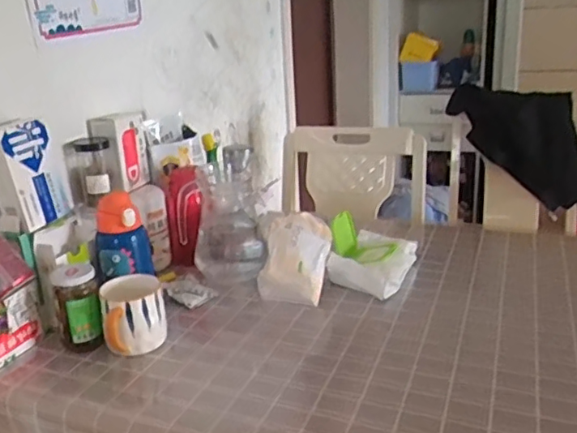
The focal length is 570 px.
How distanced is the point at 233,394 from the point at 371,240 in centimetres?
47.9

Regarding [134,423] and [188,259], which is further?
[188,259]

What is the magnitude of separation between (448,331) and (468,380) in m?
0.13

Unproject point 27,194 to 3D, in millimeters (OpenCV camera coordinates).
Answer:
(-384, -33, 823)

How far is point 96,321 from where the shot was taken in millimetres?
803

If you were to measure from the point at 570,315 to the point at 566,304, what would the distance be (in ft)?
0.11

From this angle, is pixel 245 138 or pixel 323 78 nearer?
pixel 245 138

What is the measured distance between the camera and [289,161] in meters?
1.66

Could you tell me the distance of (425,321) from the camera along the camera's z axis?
0.87 m

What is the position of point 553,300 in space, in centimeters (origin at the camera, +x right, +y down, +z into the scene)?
(41.4, 13.1, 91.6)

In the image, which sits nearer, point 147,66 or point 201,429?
point 201,429

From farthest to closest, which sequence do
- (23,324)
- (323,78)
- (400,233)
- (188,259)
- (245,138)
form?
(323,78)
(245,138)
(400,233)
(188,259)
(23,324)

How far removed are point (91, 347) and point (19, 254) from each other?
0.566 feet

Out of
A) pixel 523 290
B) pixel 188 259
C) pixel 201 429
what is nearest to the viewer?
pixel 201 429

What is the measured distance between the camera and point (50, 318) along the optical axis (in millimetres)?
867

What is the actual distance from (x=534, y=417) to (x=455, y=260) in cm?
49.4

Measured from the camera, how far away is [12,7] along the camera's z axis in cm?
84.3

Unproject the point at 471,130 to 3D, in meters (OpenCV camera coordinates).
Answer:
(0.605, -0.287, 1.931)

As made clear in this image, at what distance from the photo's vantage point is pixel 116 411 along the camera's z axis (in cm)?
68.9

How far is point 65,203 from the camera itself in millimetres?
902

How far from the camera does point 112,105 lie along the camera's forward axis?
3.573 ft

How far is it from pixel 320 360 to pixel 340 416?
0.12 metres

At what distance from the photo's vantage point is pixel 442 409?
0.66 m
